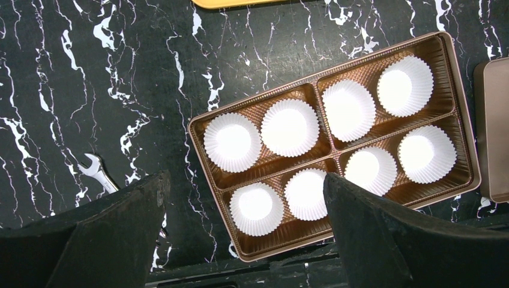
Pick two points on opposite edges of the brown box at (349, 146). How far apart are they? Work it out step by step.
Actual size ≈ 32.3 cm
Edge pixels: (212, 194), (466, 106)
Size in the image = √((466 − 212)² + (194 − 106)²) = 269 px
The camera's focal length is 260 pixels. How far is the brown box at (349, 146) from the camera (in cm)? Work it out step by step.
Distance from the camera = focal length × actual size / size in the image = 260 × 32.3 / 269 = 31.2 cm
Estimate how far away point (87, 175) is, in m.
0.378
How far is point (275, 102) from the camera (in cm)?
33.1
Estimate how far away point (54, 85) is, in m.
0.358
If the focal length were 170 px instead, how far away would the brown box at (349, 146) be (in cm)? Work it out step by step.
Distance from the camera = focal length × actual size / size in the image = 170 × 32.3 / 269 = 20.4 cm
